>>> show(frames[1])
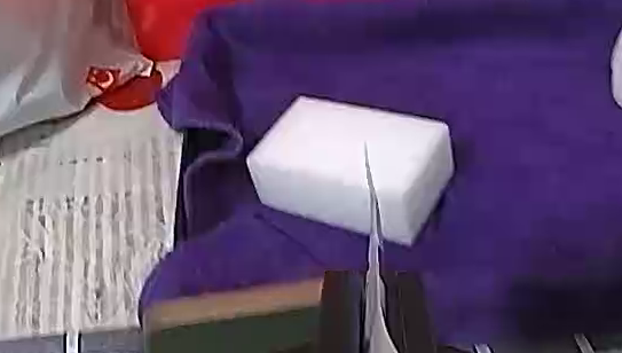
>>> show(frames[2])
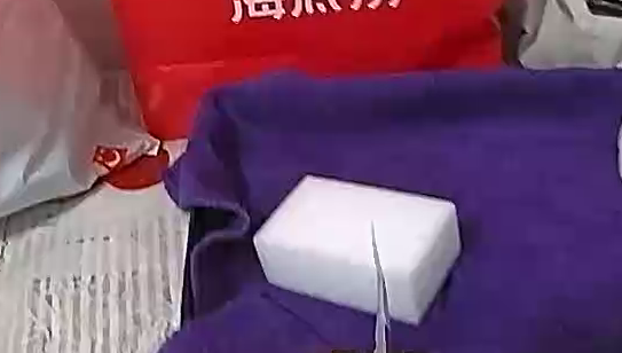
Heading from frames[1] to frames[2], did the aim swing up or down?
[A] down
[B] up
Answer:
B
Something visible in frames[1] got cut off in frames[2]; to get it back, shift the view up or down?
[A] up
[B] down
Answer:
B
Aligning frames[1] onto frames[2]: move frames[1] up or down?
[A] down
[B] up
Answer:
A
